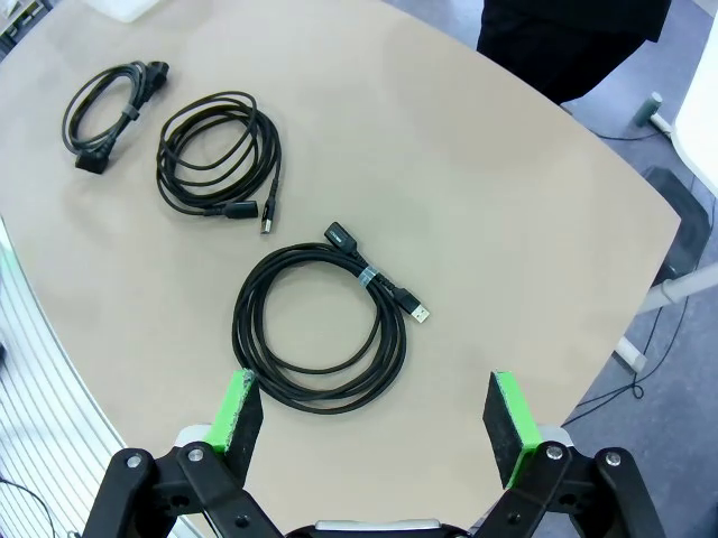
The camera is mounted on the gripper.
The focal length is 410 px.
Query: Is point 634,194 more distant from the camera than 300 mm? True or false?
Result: True.
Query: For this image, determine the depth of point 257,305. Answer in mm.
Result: Around 367 mm.
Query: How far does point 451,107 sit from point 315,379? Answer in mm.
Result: Around 318 mm.
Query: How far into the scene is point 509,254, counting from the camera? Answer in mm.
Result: Around 370 mm.
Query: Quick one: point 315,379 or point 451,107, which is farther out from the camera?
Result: Point 451,107.
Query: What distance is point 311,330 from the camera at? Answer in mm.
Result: Around 367 mm.
